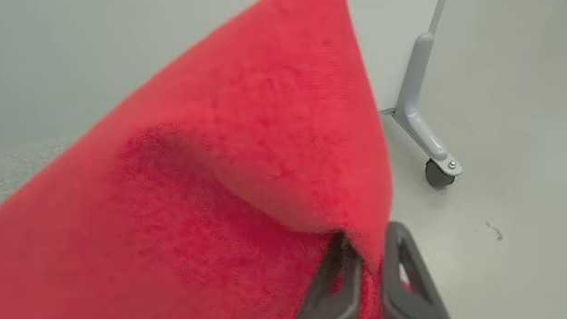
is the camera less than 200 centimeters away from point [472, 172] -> yes
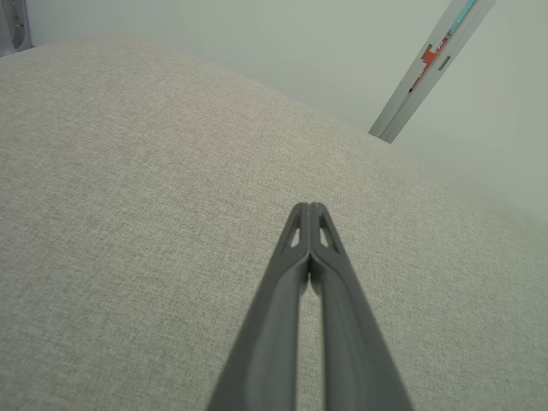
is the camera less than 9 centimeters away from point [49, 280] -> no
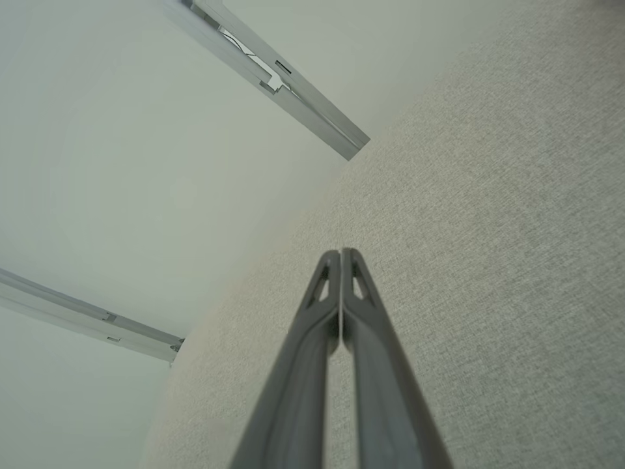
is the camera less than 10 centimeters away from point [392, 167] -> no
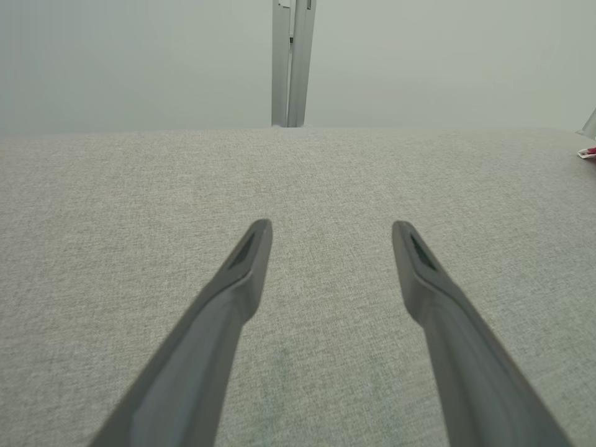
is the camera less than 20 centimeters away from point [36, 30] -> no
